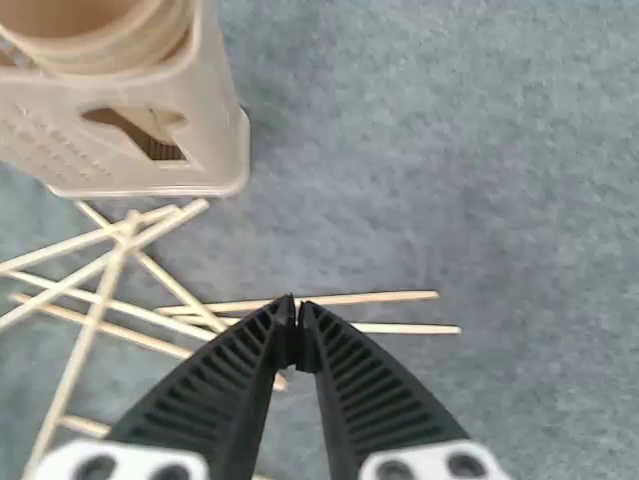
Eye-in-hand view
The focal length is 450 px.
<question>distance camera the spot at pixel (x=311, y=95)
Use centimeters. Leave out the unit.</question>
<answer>34.2</answer>
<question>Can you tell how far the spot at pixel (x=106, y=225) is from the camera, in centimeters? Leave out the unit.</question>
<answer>31.3</answer>
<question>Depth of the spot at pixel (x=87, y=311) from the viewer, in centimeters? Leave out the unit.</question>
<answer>30.1</answer>
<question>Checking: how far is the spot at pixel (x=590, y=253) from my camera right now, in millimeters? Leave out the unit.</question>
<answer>319</answer>
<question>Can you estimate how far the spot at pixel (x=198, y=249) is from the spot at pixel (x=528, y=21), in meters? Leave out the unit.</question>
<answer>0.313</answer>
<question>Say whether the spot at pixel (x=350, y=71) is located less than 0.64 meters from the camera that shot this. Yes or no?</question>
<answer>Yes</answer>
